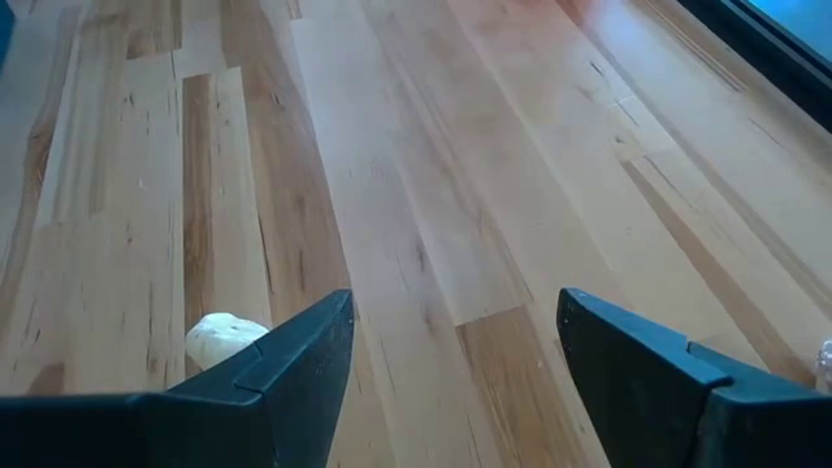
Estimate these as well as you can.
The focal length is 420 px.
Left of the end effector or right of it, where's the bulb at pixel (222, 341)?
Left
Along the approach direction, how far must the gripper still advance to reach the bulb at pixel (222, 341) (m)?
About 0.058 m
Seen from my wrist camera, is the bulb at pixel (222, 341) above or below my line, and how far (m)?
0.051 m down
